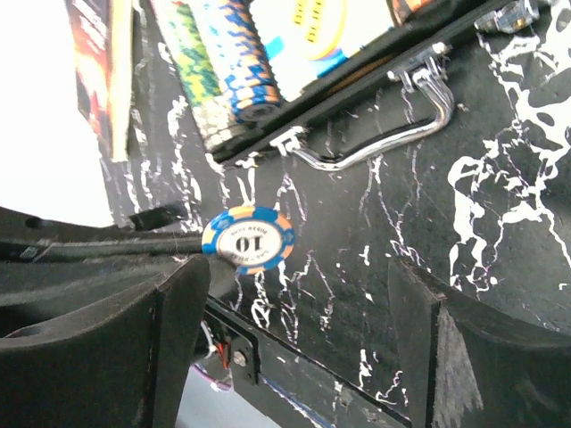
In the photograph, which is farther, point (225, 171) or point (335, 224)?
point (225, 171)

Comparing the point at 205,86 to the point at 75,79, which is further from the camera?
the point at 75,79

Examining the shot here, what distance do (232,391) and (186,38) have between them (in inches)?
16.89

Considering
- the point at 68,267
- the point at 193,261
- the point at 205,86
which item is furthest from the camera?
the point at 205,86

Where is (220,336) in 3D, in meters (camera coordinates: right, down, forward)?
(-0.079, 0.152, 0.485)

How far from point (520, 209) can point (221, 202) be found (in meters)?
0.283

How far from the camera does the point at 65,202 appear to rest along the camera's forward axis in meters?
0.652

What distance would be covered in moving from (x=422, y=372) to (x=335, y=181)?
0.648 feet

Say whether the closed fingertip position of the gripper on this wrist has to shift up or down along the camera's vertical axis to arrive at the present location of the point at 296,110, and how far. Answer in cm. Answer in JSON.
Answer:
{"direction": "up", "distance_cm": 8.4}

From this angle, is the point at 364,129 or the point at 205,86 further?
the point at 205,86

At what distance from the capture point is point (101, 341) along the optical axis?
0.256 feet

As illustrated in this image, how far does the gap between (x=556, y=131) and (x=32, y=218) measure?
0.240m

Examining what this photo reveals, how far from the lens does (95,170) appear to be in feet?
2.149

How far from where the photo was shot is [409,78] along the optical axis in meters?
0.188

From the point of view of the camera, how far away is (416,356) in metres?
0.105

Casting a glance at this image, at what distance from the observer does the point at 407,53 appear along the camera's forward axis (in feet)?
0.602

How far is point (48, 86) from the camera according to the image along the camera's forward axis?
59.3 cm

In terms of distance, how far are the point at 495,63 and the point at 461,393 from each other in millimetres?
174

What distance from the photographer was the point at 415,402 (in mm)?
108

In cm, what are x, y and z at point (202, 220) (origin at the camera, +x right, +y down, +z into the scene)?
(-9.2, 0.8, 44.4)

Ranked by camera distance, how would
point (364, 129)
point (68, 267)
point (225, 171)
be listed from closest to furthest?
point (68, 267) < point (364, 129) < point (225, 171)

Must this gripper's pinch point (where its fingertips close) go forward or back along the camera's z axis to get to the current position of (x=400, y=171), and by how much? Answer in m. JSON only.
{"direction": "forward", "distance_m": 0.094}

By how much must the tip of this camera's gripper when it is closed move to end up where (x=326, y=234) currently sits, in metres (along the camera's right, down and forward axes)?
(0.029, -0.003, 0.158)

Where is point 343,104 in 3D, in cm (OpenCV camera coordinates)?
(3.6, -6.8, 23.8)

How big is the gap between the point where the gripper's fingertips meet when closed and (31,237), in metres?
0.107

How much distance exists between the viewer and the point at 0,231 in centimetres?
15.9

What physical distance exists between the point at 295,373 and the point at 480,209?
27.2cm
